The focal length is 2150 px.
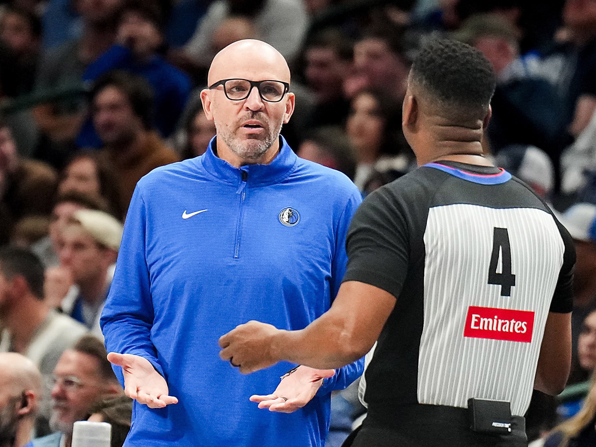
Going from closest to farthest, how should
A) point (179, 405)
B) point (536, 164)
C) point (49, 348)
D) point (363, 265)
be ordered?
point (363, 265)
point (179, 405)
point (49, 348)
point (536, 164)

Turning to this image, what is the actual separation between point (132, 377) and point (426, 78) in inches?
49.9

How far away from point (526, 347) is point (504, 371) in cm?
12

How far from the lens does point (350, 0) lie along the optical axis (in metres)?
22.2

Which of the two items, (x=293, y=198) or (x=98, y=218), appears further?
(x=98, y=218)

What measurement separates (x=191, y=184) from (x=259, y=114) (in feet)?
1.05

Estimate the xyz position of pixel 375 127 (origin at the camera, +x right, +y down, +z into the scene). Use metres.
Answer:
(0.58, -0.71, 15.97)

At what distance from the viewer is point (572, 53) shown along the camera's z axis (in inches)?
681

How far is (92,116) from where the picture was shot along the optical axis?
18520 millimetres

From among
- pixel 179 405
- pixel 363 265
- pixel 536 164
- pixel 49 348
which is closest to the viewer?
pixel 363 265

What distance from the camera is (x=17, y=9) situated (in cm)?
2215

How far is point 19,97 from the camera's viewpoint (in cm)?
2005

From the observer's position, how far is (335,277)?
6.80 metres

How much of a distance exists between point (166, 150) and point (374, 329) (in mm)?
11255

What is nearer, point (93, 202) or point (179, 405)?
point (179, 405)

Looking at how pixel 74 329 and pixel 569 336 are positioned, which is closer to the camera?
pixel 569 336

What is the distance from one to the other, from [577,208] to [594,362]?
1993 millimetres

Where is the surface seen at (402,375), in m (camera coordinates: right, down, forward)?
(0.27, 0.40, 5.63)

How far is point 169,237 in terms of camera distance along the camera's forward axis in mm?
6657

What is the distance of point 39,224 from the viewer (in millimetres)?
16442

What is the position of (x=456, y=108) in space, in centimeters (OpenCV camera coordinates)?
(44, -32, 592)

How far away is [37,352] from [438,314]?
740 cm

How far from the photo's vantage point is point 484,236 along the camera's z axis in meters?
5.63
